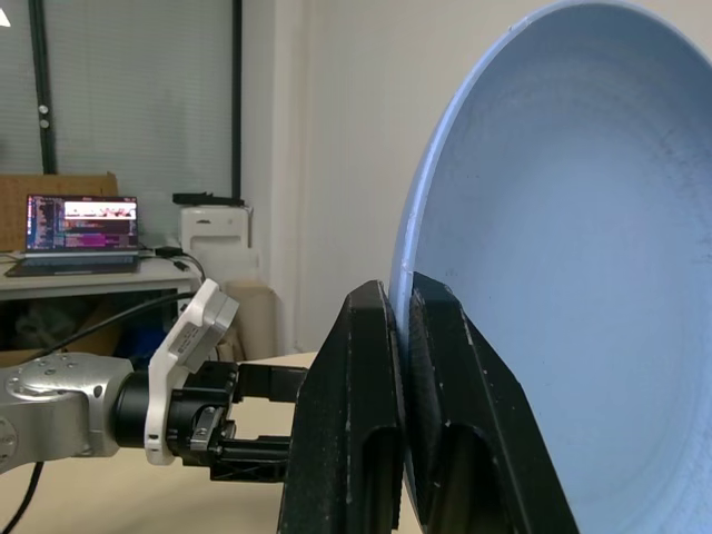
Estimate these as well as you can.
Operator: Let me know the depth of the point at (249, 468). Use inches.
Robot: 10.7 in
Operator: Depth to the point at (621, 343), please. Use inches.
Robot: 5.8 in
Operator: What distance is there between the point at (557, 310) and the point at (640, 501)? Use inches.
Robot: 2.8 in
